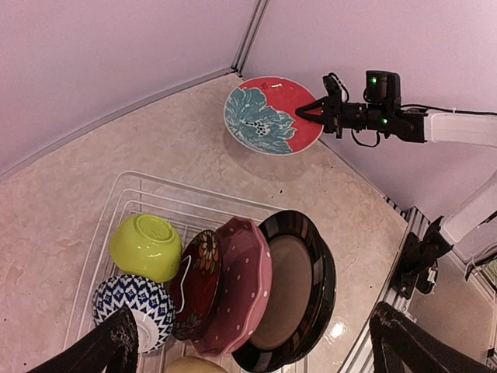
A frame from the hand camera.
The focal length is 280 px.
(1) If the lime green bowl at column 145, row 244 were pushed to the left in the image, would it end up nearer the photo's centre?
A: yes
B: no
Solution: B
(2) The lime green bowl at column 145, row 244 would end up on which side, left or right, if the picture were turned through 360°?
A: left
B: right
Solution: A
